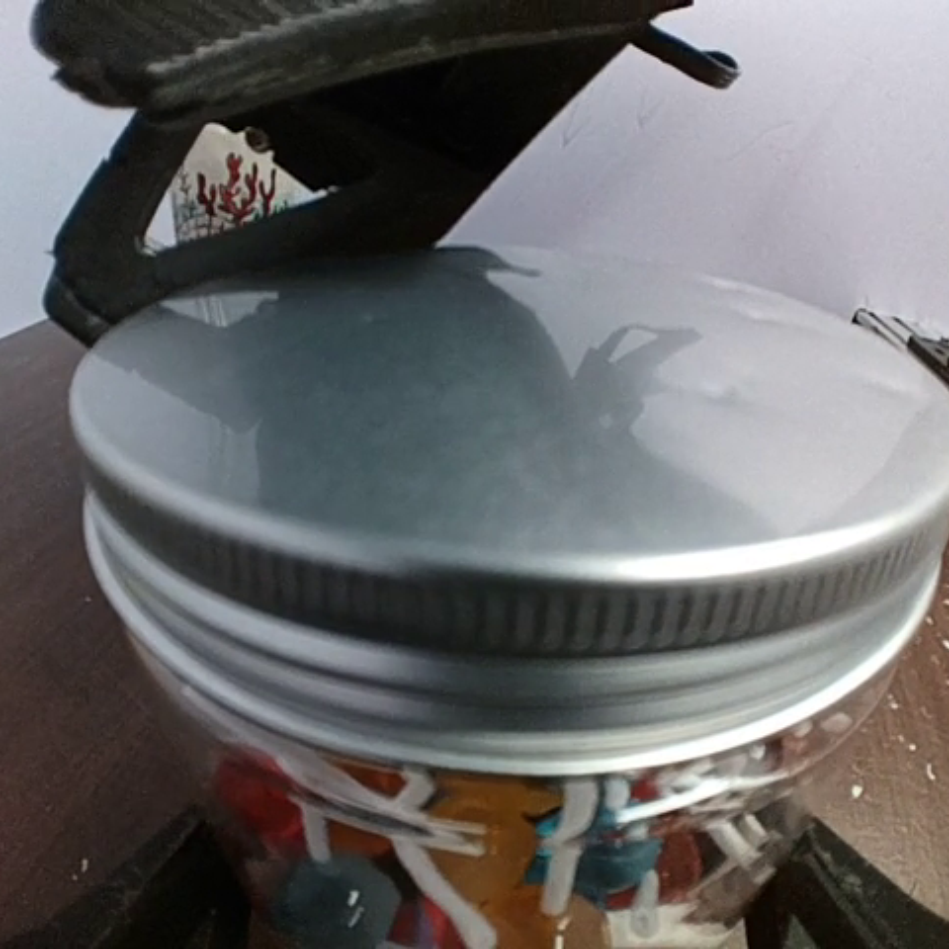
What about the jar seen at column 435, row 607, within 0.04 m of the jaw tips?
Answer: No.
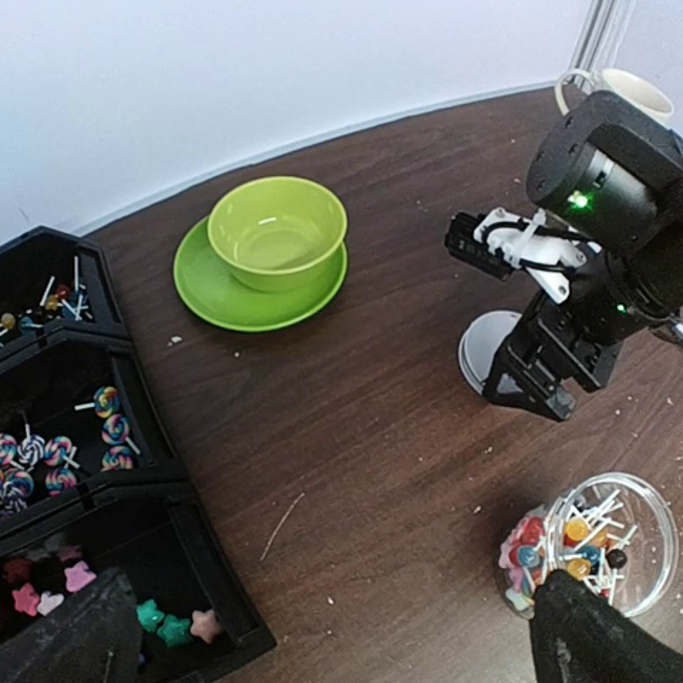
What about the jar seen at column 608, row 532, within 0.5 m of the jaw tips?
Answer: Yes.
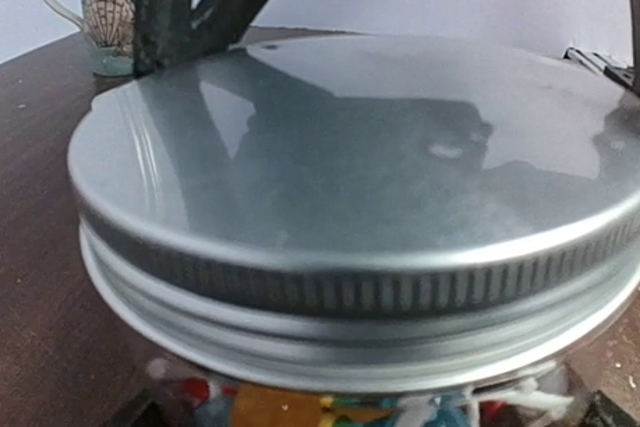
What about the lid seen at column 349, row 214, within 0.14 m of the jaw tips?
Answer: Yes.
